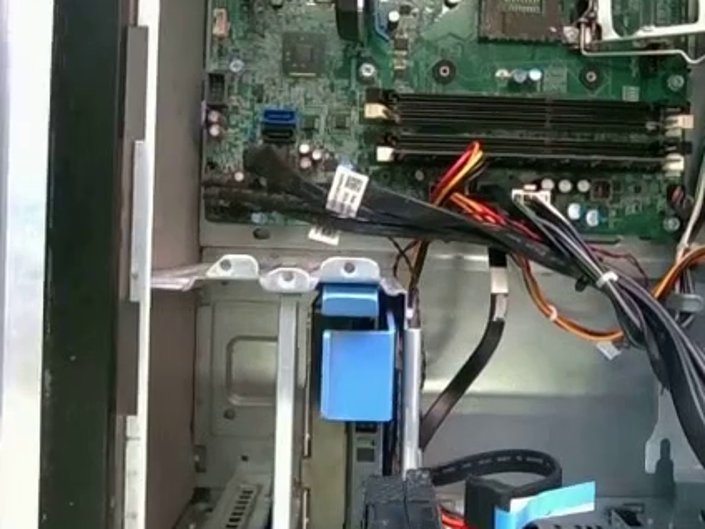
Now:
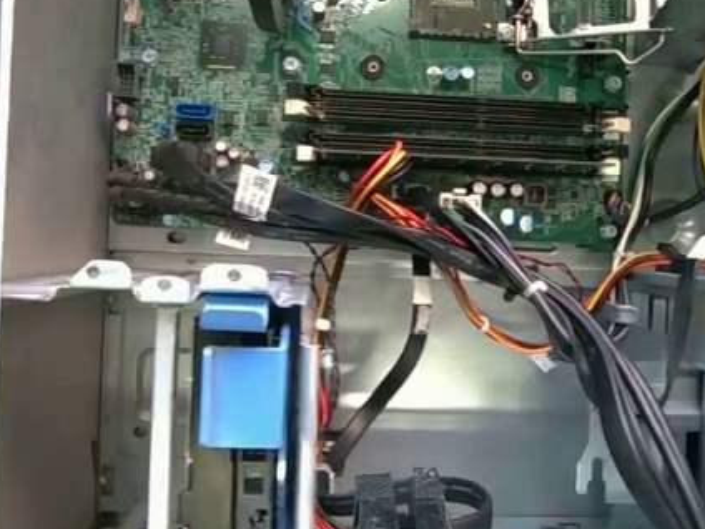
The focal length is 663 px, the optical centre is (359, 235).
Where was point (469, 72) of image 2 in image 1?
[536, 74]
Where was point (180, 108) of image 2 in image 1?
[266, 114]
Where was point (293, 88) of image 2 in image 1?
[372, 94]
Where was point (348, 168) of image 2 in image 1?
[422, 168]
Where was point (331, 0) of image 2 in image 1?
[404, 9]
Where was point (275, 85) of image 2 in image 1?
[352, 90]
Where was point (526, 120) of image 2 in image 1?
[591, 119]
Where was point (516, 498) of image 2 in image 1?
[586, 476]
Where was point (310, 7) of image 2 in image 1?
[385, 16]
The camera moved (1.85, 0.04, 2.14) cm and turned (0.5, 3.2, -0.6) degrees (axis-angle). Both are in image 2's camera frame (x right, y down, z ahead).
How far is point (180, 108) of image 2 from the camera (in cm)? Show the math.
Same point in image 1: (266, 114)
Lens distortion: small
Corrected for the turn = (266, 114) rotated by (-0.5, -3.2, 0.6) degrees = (229, 118)
Disparity in x = 229 − 180 = 49 px
Pixels from centre = 229 − 359 = -130 px
Depth = (focal length × move right − pixels from centre × move ahead) ÷ disparity = (663 × 1.85 − (-130) × 2.14) ÷ 49 = (1226.55 − (-278.2)) ÷ 49 = 1504.75 ÷ 49 = 30.7 cm
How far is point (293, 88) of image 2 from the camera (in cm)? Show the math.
Same point in image 1: (372, 94)
Lens distortion: small
Corrected for the turn = (372, 94) rotated by (-0.5, -3.2, 0.6) degrees = (336, 100)
Disparity in x = 336 − 293 = 43 px
Pixels from centre = 336 − 359 = -23 px
Depth = (focal length × move right − pixels from centre × move ahead) ÷ disparity = (663 × 1.85 − (-23) × 2.14) ÷ 43 = (1226.55 − (-49.22)) ÷ 43 = 1275.77 ÷ 43 = 29.7 cm
